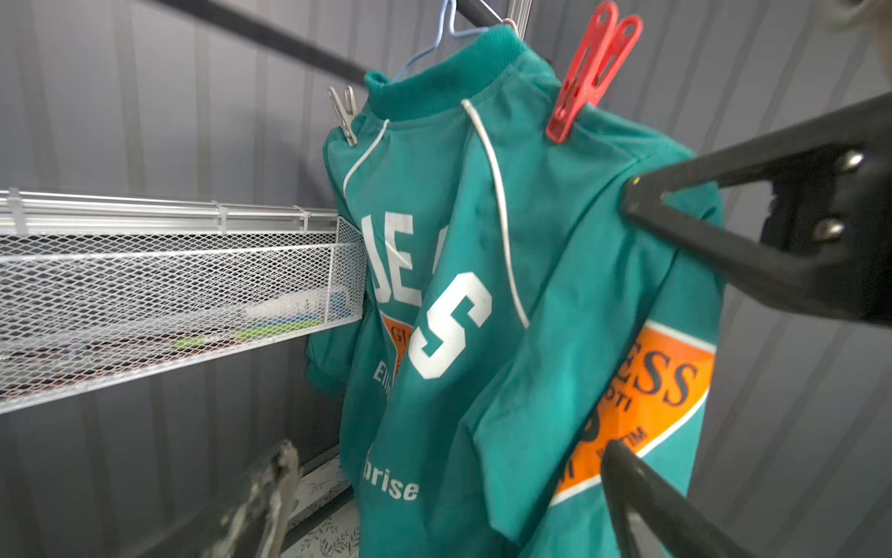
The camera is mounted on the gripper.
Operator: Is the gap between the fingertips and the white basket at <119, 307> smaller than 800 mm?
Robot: Yes.
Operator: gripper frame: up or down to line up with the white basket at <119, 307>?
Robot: Down.
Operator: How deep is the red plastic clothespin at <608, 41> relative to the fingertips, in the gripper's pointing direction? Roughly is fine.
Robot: 10 cm.
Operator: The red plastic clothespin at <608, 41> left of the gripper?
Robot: No.
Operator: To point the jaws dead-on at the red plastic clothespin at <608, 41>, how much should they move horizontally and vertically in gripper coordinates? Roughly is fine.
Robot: 7 cm right, 11 cm up.
